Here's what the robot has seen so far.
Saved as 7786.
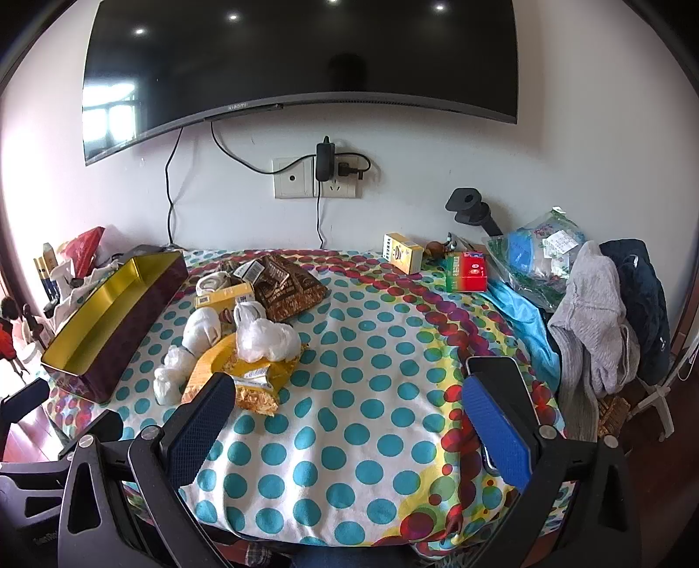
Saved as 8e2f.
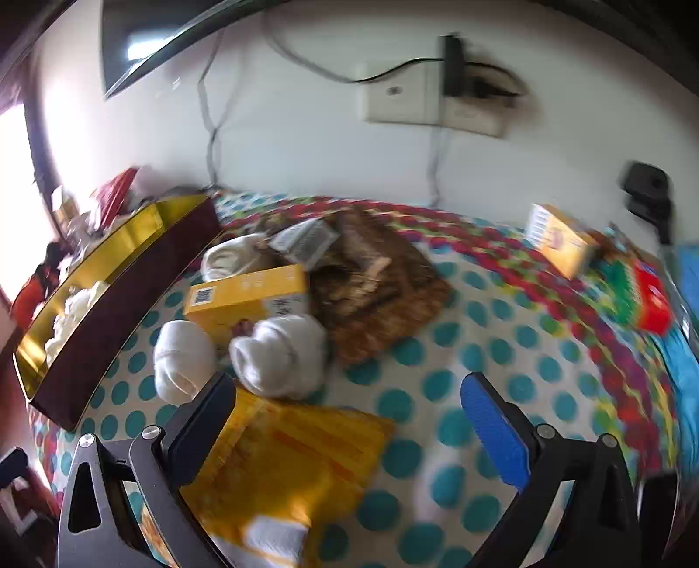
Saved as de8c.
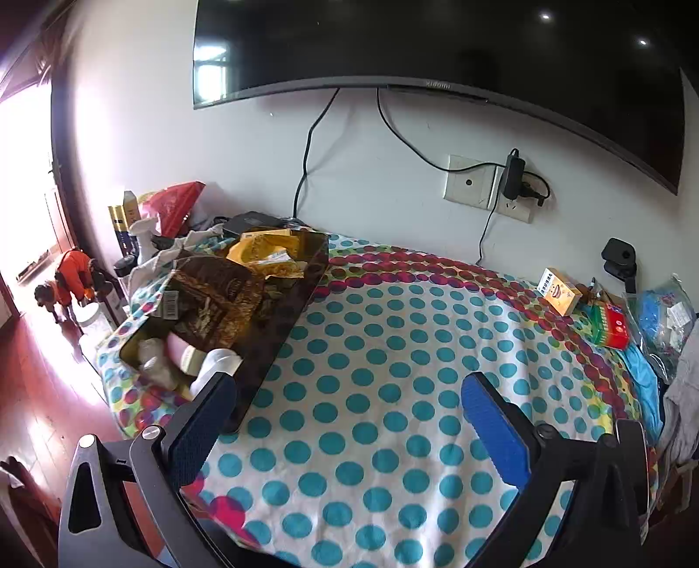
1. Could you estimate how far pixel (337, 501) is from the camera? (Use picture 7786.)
roughly 17.7 centimetres
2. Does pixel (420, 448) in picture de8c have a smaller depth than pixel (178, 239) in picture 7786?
yes
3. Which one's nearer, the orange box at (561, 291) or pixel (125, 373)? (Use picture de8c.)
pixel (125, 373)
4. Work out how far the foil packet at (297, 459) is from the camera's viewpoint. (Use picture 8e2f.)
roughly 10.9 centimetres
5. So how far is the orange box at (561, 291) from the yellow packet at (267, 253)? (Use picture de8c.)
roughly 50.1 centimetres
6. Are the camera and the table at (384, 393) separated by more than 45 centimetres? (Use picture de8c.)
no
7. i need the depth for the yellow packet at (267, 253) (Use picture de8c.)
roughly 36.0 centimetres
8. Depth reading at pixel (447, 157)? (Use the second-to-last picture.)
roughly 29.3 centimetres
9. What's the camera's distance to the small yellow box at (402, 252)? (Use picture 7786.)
roughly 49.2 centimetres
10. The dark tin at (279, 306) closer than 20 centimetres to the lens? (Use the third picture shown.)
no
